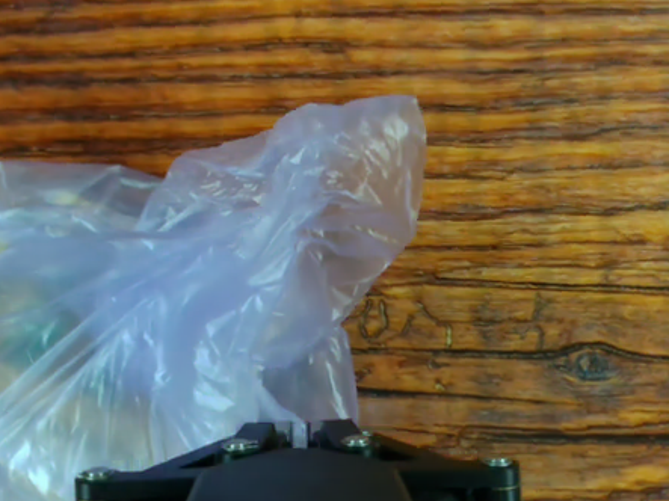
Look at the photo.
How far would I have to move to get from the point at x=340, y=119 to the point at x=635, y=378 in a straight line? Answer in millimetres. Answer: 279 millimeters
What's the z-distance of the point at x=175, y=27 from the camera? Answer in millimetres. Answer: 401 millimeters
Tell me the distance from the viewpoint to the point at x=6, y=83. Answer in millimetres. Answer: 398 millimeters
